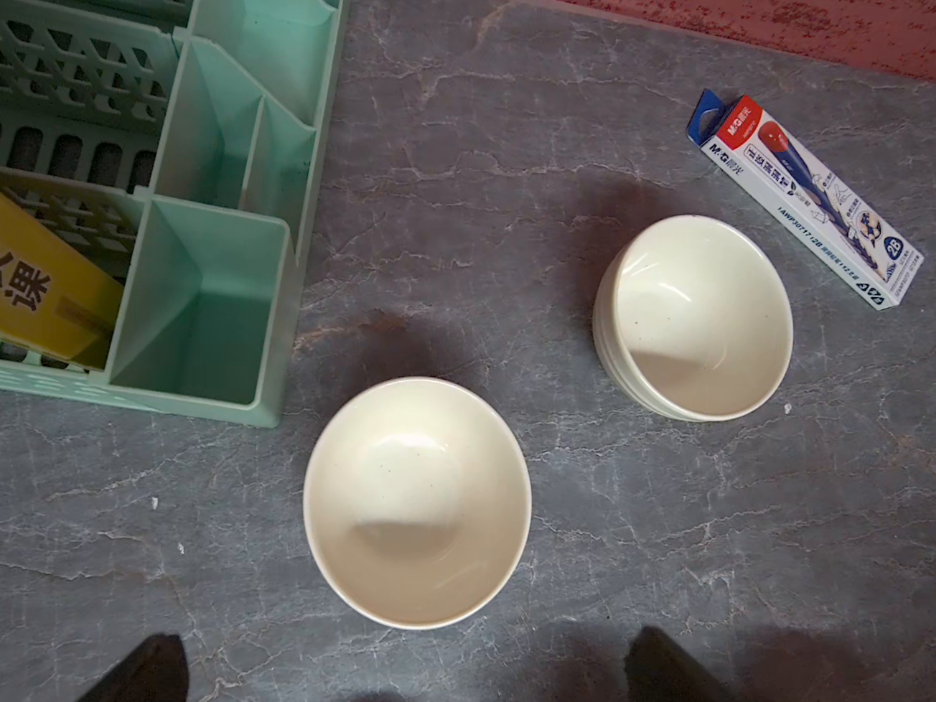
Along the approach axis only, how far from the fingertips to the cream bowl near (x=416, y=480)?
Approx. 0.174m.
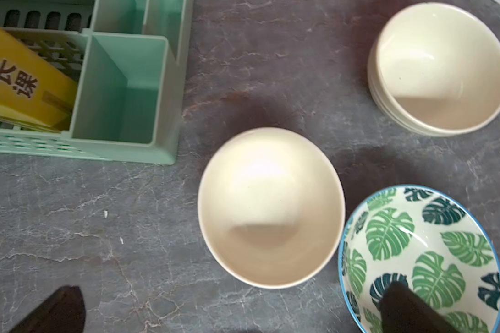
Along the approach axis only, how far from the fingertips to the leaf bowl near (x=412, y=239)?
Approx. 0.146m.
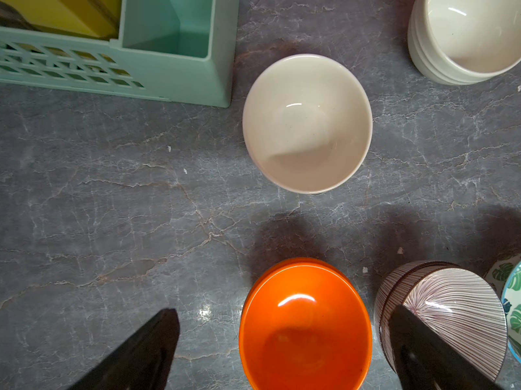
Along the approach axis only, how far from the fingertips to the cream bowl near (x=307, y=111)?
Approx. 0.191m.
